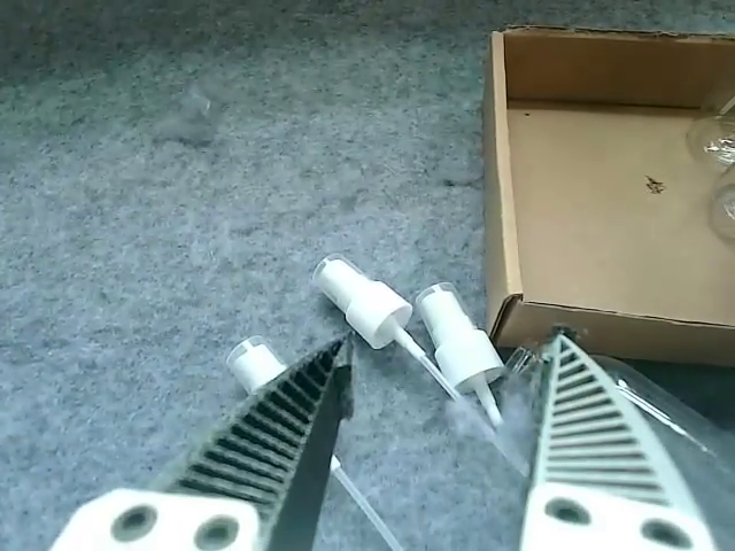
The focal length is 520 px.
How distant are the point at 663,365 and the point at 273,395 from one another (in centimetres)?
17.2

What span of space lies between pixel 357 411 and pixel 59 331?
134 millimetres

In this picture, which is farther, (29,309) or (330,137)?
(330,137)

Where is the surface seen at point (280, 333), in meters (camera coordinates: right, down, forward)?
(-0.037, 0.025, 0.220)

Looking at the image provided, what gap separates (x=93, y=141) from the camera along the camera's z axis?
281mm

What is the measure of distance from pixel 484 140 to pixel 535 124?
0.034 meters

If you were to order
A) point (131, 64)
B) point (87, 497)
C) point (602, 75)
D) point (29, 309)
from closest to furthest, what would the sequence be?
point (87, 497)
point (29, 309)
point (602, 75)
point (131, 64)

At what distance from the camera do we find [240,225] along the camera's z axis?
0.820 ft

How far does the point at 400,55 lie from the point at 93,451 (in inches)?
10.19

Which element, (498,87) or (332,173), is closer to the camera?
(498,87)

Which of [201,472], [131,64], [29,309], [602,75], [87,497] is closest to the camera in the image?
[201,472]

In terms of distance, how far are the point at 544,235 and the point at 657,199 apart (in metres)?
0.060

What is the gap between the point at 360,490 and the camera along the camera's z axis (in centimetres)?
18.7

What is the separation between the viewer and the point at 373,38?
319 mm

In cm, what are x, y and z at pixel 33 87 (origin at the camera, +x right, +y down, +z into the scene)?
(-19.6, -11.0, 30.6)

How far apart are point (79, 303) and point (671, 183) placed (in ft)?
0.923

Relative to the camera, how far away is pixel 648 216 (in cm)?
24.2

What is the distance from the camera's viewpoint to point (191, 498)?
0.078 metres

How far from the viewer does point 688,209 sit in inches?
9.60

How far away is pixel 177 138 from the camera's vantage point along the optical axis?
281 millimetres

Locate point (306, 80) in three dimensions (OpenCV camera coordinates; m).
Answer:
(-0.035, -0.112, 0.301)

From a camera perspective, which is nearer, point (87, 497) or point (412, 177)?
point (87, 497)

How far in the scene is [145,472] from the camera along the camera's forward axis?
193mm
